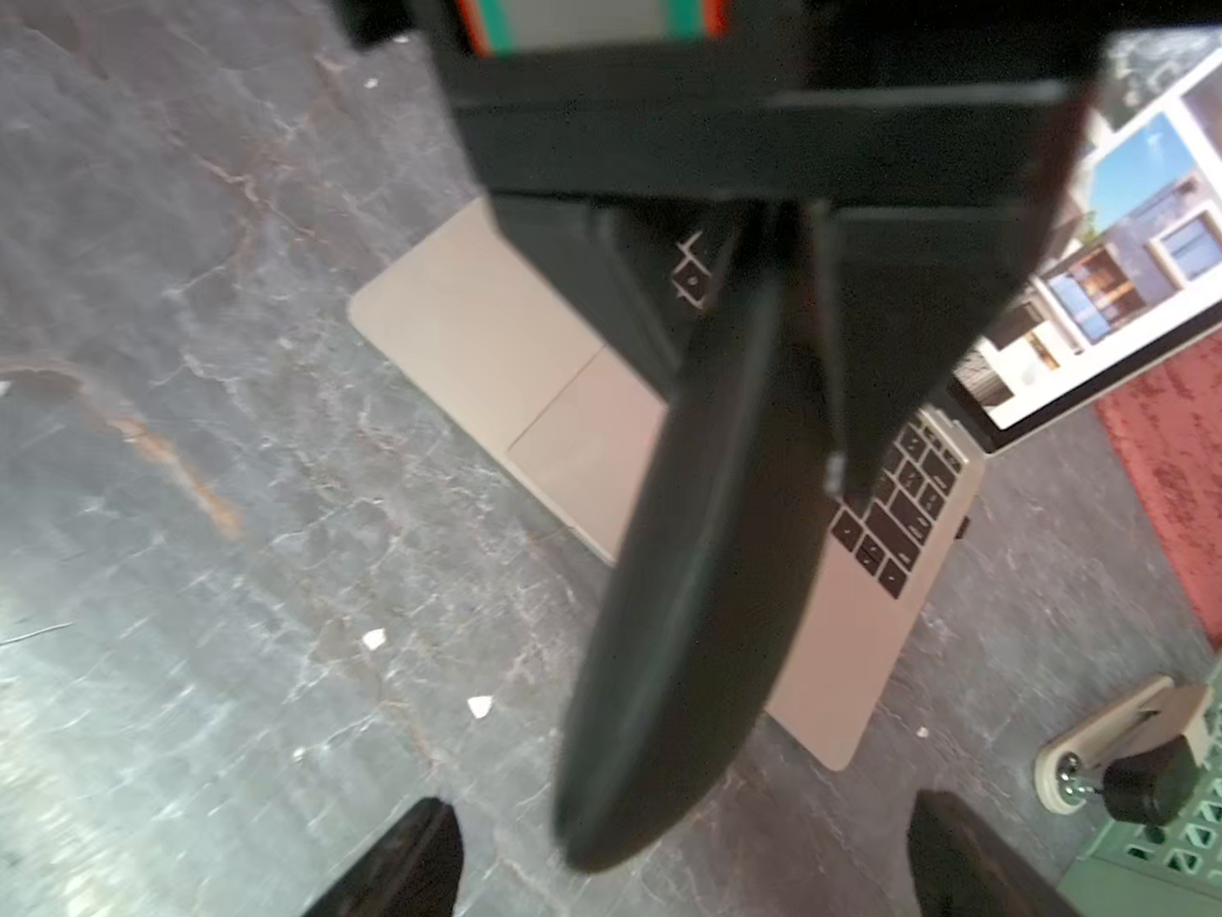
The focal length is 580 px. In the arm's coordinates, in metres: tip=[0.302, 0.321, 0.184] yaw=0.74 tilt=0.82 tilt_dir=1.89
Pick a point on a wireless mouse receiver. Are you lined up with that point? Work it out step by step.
Wireless mouse receiver: pixel (962, 526)
Spot straight below the gripper: (518, 730)
Offset right in the picture ≈ 0.259 m
Offset up in the picture ≈ 0.105 m
Picture right, in the arm's axes = (cos(yaw), sin(yaw)) = (cos(0.74), sin(0.74)) = (0.738, 0.674)
Picture up, in the arm's axes = (-sin(yaw), cos(yaw)) = (-0.674, 0.738)
Move = offset right × picture right + offset up × picture up = 0.259 × (0.738, 0.674) + 0.105 × (-0.674, 0.738) = (0.120, 0.252) m
New position = tip + move = (0.302, 0.321) + (0.120, 0.252) = (0.422, 0.573) m
Length of the move = √(0.120² + 0.252²) = 0.279 m
Lined up (within 0.02 m)? 0.279 ≥ 0.02, so no
